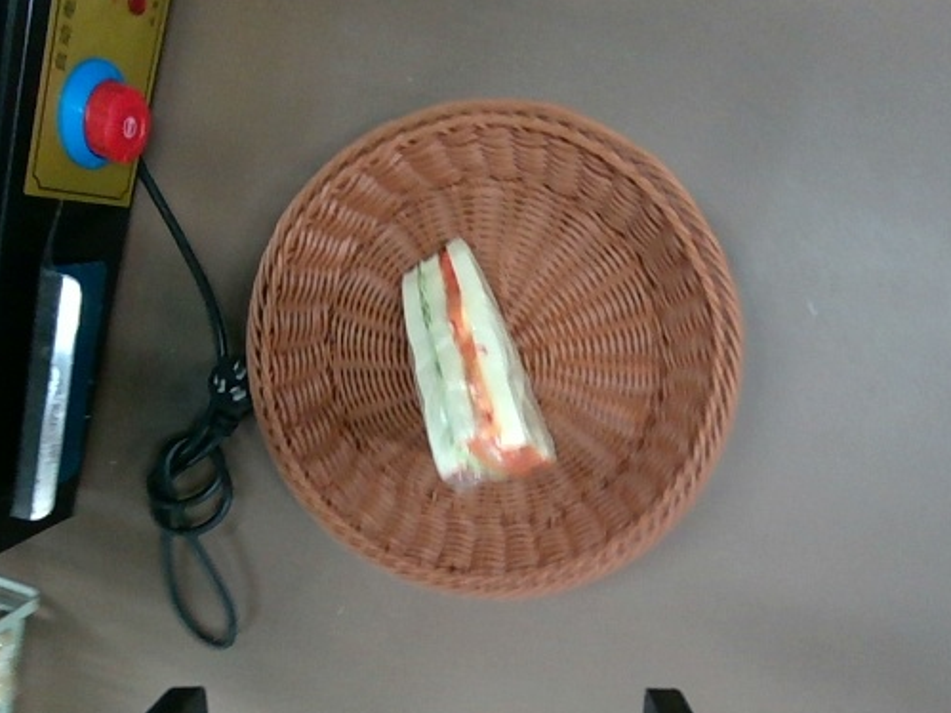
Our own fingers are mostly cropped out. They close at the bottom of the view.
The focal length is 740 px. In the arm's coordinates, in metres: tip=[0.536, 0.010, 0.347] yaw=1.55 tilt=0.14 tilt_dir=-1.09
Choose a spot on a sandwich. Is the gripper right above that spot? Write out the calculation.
Sandwich: pixel (471, 366)
Spot straight below the gripper: (514, 464)
Gap right in the image ≈ -0.025 m
Gap up in the image ≈ 0.046 m
Image right, in the arm's axes = (cos(yaw), sin(yaw)) = (cos(1.55), sin(1.55)) = (0.021, 1.000)
Image up, in the arm's axes = (-sin(yaw), cos(yaw)) = (-1.000, 0.021)
Move = gap right × image right + gap up × image up = -0.025 × (0.021, 1.000) + 0.046 × (-1.000, 0.021) = (-0.047, -0.024) m
Goal = tip + move = (0.536, 0.010) + (-0.047, -0.024) = (0.489, -0.014) m
Distance to move = √((-0.047)² + (-0.024)²) = 0.053 m
Lined up (within 0.02 m)? 0.053 ≥ 0.02, so no
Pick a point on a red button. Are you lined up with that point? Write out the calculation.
Red button: pixel (113, 124)
Spot straight below the gripper: (514, 464)
Gap right in the image ≈ -0.221 m
Gap up in the image ≈ 0.176 m
Image right, in the arm's axes = (cos(yaw), sin(yaw)) = (cos(1.55), sin(1.55)) = (0.021, 1.000)
Image up, in the arm's axes = (-sin(yaw), cos(yaw)) = (-1.000, 0.021)
Move = gap right × image right + gap up × image up = -0.221 × (0.021, 1.000) + 0.176 × (-1.000, 0.021) = (-0.181, -0.217) m
Goal = tip + move = (0.536, 0.010) + (-0.181, -0.217) = (0.355, -0.207) m
Distance to move = √((-0.181)² + (-0.217)²) = 0.283 m
Lined up (within 0.02 m)? 0.283 ≥ 0.02, so no
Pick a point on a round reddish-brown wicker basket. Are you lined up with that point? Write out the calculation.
Round reddish-brown wicker basket: pixel (671, 243)
Spot straight below the gripper: (514, 464)
Gap right in the image ≈ 0.083 m
Gap up in the image ≈ 0.110 m
Image right, in the arm's axes = (cos(yaw), sin(yaw)) = (cos(1.55), sin(1.55)) = (0.021, 1.000)
Image up, in the arm's axes = (-sin(yaw), cos(yaw)) = (-1.000, 0.021)
Move = gap right × image right + gap up × image up = 0.083 × (0.021, 1.000) + 0.110 × (-1.000, 0.021) = (-0.108, 0.085) m
Goal = tip + move = (0.536, 0.010) + (-0.108, 0.085) = (0.428, 0.095) m
Distance to move = √((-0.108)² + 0.085²) = 0.137 m
Lined up (within 0.02 m)? 0.137 ≥ 0.02, so no
